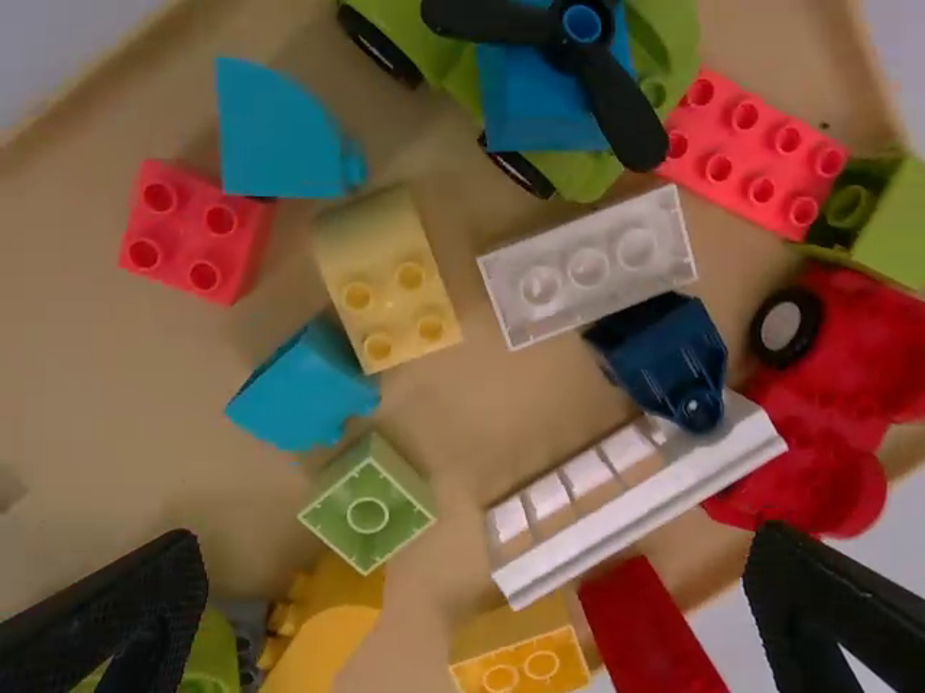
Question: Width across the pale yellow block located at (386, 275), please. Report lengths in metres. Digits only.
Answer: 0.033

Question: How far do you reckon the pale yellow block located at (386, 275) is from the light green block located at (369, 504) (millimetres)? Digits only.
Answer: 78

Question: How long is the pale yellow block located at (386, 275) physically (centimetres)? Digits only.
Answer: 5.3

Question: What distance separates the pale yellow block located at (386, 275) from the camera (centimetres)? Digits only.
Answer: 16.8

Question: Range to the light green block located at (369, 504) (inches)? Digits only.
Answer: 7.5

